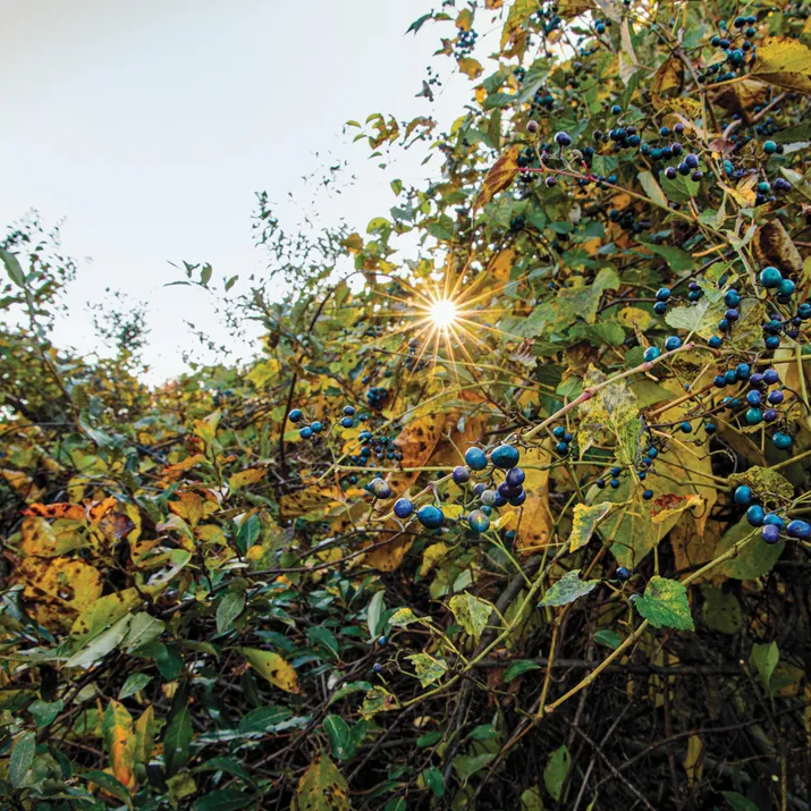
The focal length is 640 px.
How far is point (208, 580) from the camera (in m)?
0.45
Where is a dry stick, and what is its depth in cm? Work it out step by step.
Location: (643, 627)
Edges: (543, 712), (752, 535)
Apparent size = sqrt((752 - 543)^2 + (712 - 535)^2) = 274 px
Real size ≈ 15.6 cm
Depth = focal length * real size / apparent size = 640 * 15.6 / 274 = 36.4 cm
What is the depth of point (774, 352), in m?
0.40
